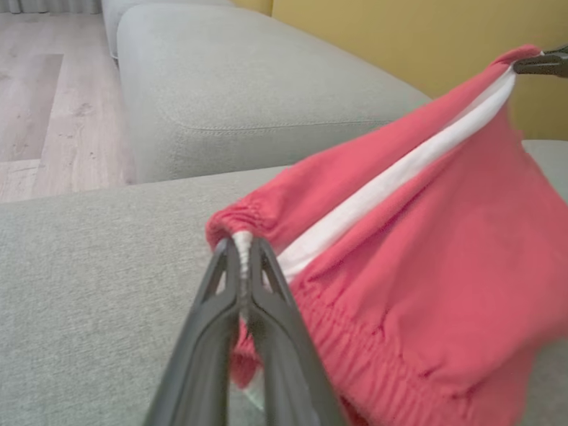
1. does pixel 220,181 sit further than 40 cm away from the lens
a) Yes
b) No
b)
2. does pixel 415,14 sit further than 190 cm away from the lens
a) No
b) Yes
a)
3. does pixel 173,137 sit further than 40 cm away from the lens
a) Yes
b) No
a)
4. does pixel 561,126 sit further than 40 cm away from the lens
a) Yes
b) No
a)
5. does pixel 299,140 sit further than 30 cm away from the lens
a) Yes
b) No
a)
